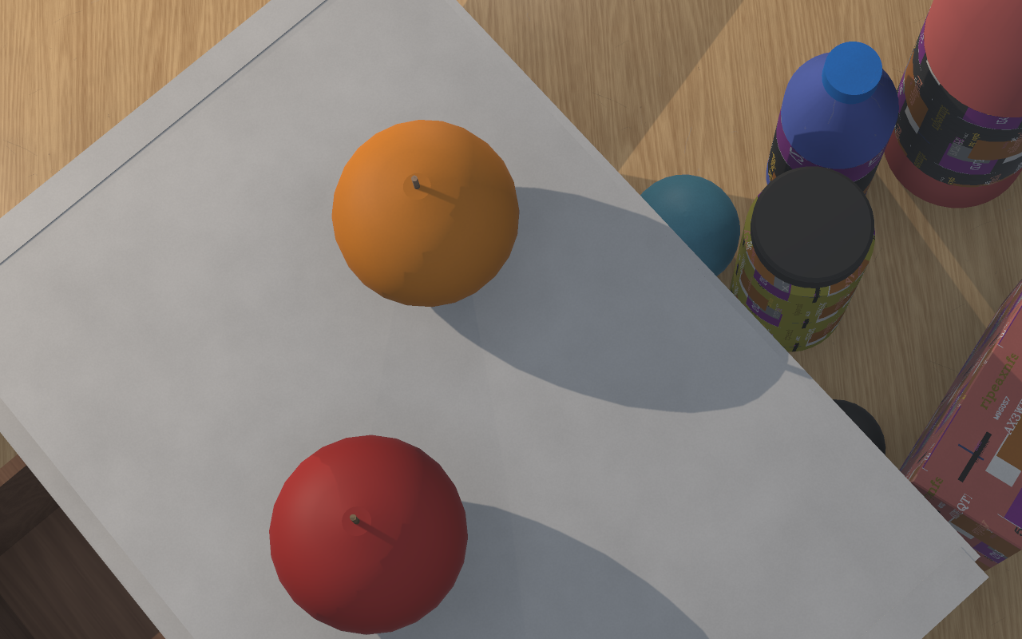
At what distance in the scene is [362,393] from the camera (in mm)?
800

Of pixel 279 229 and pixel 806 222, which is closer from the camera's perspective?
pixel 279 229

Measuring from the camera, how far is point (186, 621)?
779 millimetres

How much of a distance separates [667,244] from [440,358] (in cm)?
11.3

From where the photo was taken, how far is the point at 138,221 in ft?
2.71

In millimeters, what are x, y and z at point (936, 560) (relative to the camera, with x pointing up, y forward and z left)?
(-101, 769, -179)

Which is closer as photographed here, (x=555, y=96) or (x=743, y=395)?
(x=743, y=395)

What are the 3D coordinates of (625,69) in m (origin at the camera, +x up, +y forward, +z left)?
(0.156, 1.147, -0.072)

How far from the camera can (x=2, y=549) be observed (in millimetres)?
1064

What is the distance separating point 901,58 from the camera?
1.14 metres

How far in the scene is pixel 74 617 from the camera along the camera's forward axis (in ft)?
3.48

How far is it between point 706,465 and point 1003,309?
323 mm

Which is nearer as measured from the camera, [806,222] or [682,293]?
[682,293]

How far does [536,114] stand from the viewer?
2.716 ft

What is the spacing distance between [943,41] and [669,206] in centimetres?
19.2

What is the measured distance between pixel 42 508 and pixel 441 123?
42.2 cm

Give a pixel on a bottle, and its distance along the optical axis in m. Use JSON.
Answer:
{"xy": [836, 115], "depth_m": 0.977}

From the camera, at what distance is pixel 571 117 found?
114.1 centimetres
